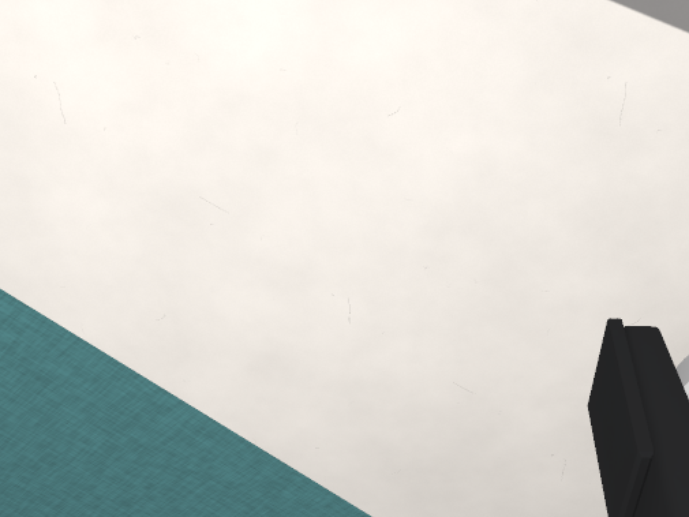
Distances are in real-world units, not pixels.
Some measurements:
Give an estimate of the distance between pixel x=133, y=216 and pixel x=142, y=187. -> Roughly 0.8 inches.
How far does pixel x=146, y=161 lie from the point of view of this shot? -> Close to 19.3 inches.
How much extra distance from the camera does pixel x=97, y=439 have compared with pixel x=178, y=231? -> Pixel x=97, y=439 is farther by 59.8 inches.
